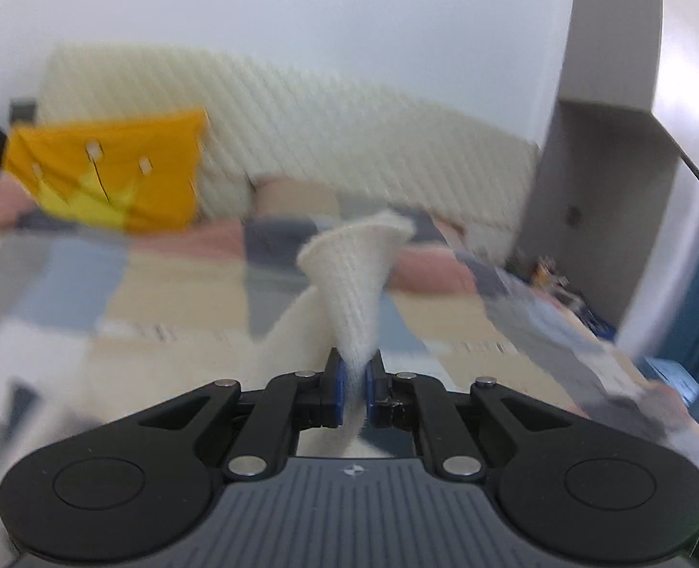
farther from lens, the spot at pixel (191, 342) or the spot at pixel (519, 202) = the spot at pixel (519, 202)
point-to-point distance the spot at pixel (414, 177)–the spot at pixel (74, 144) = 1050 millimeters
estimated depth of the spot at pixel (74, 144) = 731 millimeters
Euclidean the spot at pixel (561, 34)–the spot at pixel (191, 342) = 1726 millimeters
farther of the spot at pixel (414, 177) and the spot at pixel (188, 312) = the spot at pixel (414, 177)
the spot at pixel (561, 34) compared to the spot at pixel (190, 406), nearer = the spot at pixel (190, 406)
